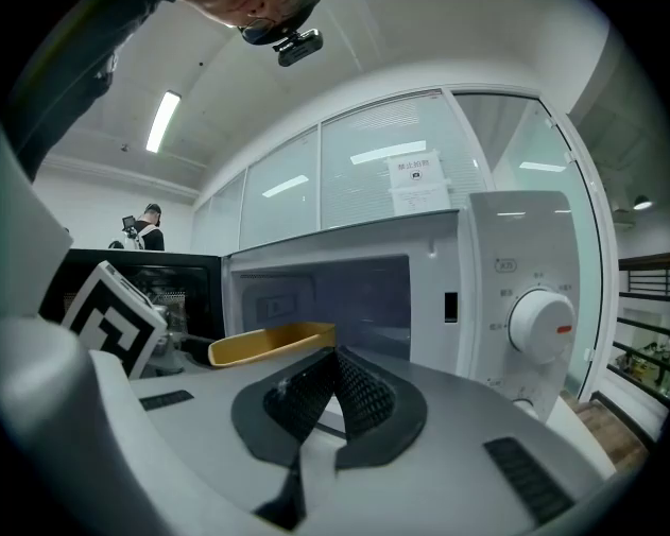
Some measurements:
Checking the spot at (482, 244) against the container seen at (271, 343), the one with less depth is the spot at (482, 244).
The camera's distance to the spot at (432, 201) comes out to 0.784 meters.
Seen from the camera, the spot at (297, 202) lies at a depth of 1.242 meters.
